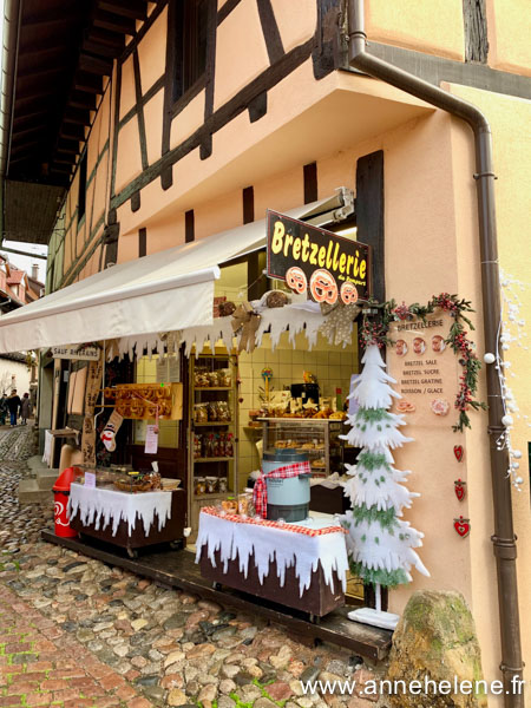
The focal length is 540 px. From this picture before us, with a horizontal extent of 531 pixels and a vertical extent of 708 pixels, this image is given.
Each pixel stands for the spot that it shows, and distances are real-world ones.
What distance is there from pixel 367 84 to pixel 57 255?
12393 millimetres

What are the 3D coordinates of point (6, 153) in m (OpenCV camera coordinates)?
(-4.63, -3.57, 9.60)

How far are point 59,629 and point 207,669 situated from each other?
133 centimetres

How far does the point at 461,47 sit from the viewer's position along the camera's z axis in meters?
4.03

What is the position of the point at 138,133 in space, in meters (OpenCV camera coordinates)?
(-1.70, -2.94, 7.18)

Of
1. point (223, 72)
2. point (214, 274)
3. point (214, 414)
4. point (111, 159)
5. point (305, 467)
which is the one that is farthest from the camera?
point (111, 159)

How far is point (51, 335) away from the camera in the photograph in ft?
16.4

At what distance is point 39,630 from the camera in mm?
4043

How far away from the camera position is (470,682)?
2932 mm

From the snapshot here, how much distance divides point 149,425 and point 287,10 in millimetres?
4561

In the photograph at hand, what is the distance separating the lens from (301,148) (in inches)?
177

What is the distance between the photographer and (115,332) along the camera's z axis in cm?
421

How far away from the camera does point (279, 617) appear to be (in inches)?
152

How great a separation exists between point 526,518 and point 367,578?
3.84 ft

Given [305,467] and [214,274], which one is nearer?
[214,274]

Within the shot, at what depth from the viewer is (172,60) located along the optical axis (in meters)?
6.33

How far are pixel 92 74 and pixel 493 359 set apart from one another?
26.3 feet

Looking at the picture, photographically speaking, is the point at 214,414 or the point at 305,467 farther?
the point at 214,414

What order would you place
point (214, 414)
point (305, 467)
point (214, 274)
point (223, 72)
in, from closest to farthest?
point (214, 274) → point (305, 467) → point (223, 72) → point (214, 414)

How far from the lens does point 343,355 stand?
900 cm

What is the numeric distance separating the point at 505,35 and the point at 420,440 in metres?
3.16

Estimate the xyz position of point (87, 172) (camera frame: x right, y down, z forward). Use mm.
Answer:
(-3344, -3411, 10117)

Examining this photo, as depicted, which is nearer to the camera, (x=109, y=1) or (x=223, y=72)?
(x=223, y=72)
